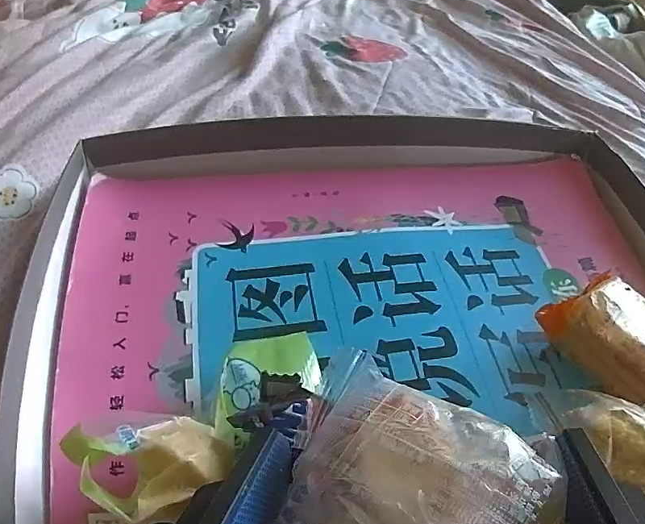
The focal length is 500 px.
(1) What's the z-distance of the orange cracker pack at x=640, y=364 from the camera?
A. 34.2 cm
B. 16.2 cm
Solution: B.
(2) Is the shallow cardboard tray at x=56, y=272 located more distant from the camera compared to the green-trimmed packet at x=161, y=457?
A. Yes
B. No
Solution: A.
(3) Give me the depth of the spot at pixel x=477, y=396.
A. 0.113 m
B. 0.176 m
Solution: B.
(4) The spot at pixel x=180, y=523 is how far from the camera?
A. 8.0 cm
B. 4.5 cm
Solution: A.
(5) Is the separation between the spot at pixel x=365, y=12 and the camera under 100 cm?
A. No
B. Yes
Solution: B.
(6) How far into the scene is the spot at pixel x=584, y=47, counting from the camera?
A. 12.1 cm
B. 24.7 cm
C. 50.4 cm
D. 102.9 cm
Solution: C.
